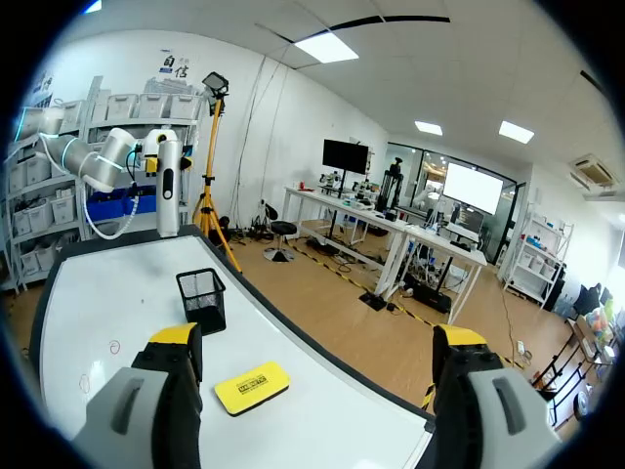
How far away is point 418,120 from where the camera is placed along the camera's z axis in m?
3.489

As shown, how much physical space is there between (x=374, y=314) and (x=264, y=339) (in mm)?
1529

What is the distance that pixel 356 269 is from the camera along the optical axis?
8.075 feet

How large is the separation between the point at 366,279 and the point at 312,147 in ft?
7.974

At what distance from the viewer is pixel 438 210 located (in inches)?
95.39

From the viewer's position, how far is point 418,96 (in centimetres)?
239.4

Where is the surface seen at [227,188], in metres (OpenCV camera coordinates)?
(-1.183, -0.669, 2.452)

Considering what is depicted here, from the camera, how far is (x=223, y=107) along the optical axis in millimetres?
1583

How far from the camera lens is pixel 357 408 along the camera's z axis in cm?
23.3

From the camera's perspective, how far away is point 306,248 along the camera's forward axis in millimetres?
2751

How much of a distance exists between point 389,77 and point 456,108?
4.038ft

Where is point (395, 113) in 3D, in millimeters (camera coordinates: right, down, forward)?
(1649, -2668, 3569)

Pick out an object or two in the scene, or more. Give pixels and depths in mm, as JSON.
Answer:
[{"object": "eraser", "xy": [251, 385], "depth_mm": 224}, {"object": "holder", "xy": [201, 299], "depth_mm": 288}]

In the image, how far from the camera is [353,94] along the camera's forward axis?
3110 mm

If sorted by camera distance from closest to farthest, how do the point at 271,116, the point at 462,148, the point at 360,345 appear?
the point at 360,345 < the point at 271,116 < the point at 462,148

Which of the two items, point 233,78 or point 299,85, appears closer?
point 233,78

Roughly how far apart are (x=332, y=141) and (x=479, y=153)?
4296 mm

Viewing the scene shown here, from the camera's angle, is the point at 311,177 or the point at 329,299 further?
the point at 311,177
